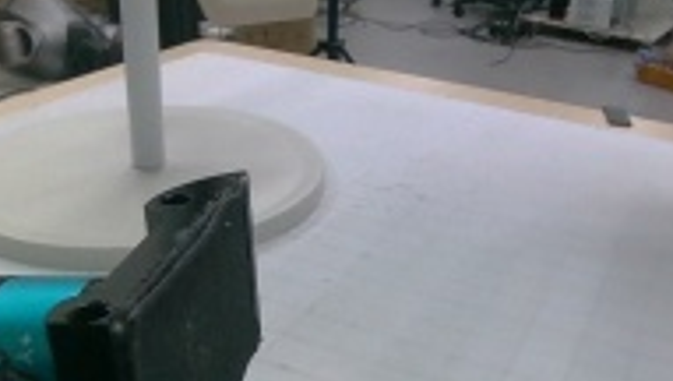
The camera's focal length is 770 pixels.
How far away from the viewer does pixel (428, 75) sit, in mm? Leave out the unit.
2836
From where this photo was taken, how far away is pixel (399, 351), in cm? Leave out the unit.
32.6
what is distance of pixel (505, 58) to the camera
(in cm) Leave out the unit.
307.8
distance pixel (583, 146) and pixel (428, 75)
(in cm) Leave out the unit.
233.0
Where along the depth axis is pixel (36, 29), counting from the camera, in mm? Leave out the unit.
2449
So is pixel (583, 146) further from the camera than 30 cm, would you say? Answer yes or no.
Yes.
